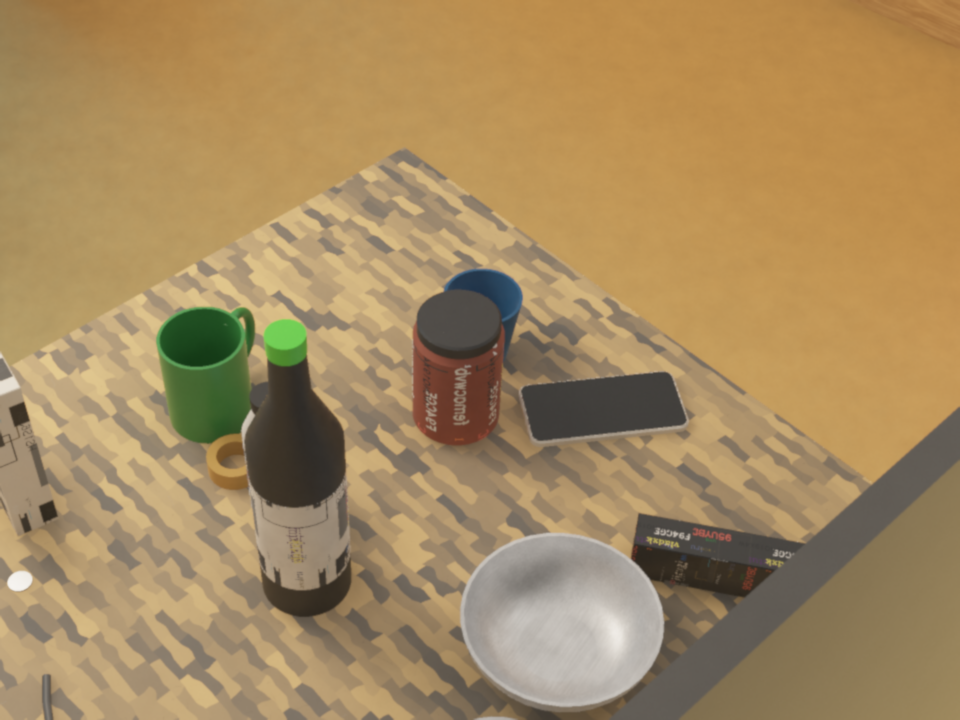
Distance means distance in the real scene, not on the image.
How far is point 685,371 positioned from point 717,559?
26.0 centimetres

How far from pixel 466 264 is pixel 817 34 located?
2118 mm

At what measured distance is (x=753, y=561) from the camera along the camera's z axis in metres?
1.22

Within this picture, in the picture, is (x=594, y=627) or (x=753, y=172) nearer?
(x=594, y=627)

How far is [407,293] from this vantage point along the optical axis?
4.889ft

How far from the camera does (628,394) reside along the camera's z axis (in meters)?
1.40

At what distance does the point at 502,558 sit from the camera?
4.005 ft

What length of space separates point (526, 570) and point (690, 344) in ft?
4.93

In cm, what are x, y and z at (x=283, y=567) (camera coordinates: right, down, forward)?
(-15.8, 16.6, 117.4)

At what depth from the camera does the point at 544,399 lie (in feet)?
4.55

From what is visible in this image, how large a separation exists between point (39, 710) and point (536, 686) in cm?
39.4

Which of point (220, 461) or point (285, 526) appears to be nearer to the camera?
point (285, 526)

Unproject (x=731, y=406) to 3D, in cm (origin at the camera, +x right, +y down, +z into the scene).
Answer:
(24.1, 4.4, 140.0)

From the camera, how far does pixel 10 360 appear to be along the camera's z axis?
2.60 meters

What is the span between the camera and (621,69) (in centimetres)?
325.6

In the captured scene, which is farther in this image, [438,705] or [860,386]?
[860,386]

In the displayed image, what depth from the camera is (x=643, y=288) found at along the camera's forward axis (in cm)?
277.9

